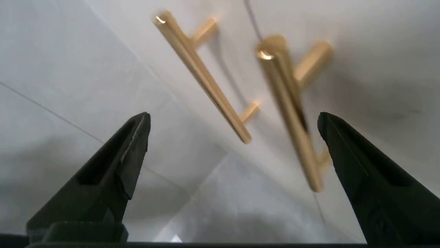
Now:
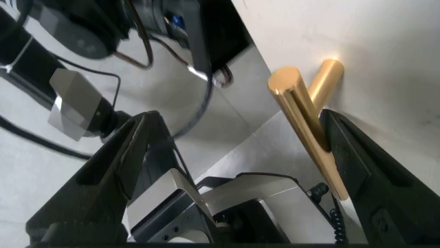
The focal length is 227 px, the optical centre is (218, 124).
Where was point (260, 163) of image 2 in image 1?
[203, 230]
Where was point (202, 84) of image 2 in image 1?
hidden
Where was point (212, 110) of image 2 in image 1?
[139, 186]
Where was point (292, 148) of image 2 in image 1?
[232, 209]
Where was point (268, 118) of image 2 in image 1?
[204, 179]
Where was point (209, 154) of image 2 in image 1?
[145, 231]
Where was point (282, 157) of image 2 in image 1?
[223, 220]
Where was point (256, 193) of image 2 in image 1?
out of view
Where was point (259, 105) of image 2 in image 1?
[191, 169]
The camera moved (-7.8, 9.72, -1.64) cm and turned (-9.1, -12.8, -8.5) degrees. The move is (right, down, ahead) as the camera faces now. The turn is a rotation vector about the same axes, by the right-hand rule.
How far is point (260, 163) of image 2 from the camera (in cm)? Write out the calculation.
Same point in image 1: (203, 230)
Lens distortion: small
Corrected for the turn = (203, 230) rotated by (9.1, 12.8, 8.5) degrees = (241, 190)
Disparity in y = 190 - 163 = 27 px
Pixels from centre = 190 - 124 = 66 px
Depth = (focal length · move down - pixels from centre · move ahead) / disparity = (227 · 9.72 - 66 · (-1.64)) / 27 = (2206.44 - (-108.24)) / 27 = 2314.68 / 27 = 85.7 cm
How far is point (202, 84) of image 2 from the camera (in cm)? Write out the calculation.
Same point in image 1: hidden, so can't triangulate
Depth ≈ 68.2 cm
